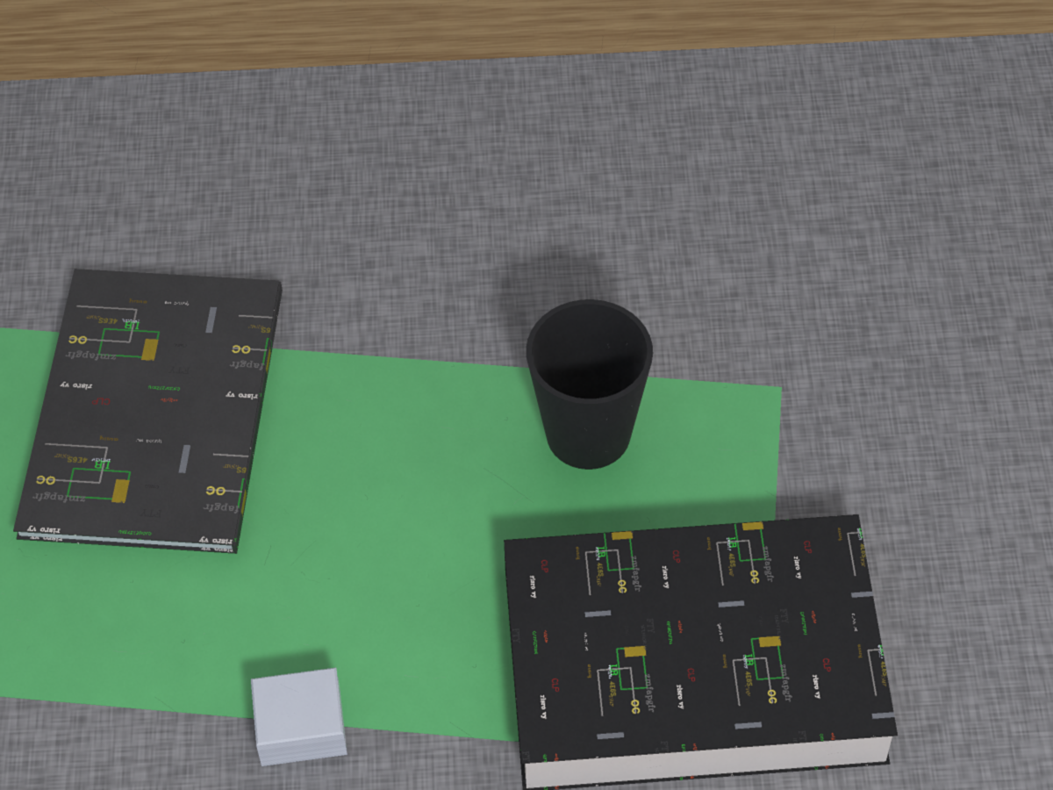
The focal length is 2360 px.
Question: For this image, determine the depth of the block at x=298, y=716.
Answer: About 115 centimetres.

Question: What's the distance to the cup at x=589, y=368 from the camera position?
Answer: About 126 centimetres.

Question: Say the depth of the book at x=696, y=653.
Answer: About 116 centimetres.

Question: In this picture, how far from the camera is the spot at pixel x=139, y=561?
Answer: About 123 centimetres.

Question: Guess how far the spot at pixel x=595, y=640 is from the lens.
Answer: About 117 centimetres.

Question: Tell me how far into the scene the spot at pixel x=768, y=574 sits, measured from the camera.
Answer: About 119 centimetres.

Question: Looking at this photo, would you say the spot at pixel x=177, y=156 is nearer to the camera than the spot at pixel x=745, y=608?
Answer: No.

